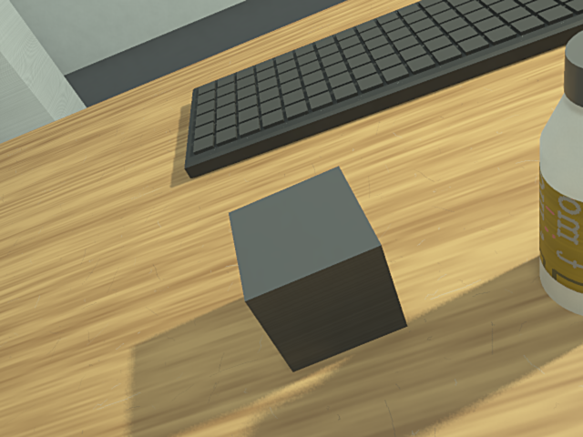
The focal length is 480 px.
<question>distance camera the keyboard at (367,73)
[a] 363 millimetres [b] 785 millimetres</question>
<answer>a</answer>
<question>Compute the depth of point (302,349) in camera coordinates.
[a] 354 millimetres [b] 581 millimetres [c] 952 millimetres [d] 216 millimetres</question>
<answer>d</answer>
<question>Given the block at (314,270) and point (455,303), return the one closer to the camera.
[a] point (455,303) [b] the block at (314,270)</question>
<answer>b</answer>
<question>Please tell me the depth of point (100,169) as seen from the camera.
[a] 1662 millimetres [b] 853 millimetres [c] 224 millimetres [d] 437 millimetres</question>
<answer>d</answer>
<question>What distance is point (33,122) from the camera at?
[a] 1356 millimetres [b] 2903 millimetres</question>
<answer>a</answer>
<question>How much further from the camera does point (370,76) appear to be than point (283,198)?
[a] 221 millimetres [b] 48 millimetres [c] 80 millimetres [d] 133 millimetres</question>
<answer>d</answer>
<question>Say whether point (287,409) is located less than 100 millimetres from the camera that shot this.
[a] Yes [b] No</question>
<answer>b</answer>
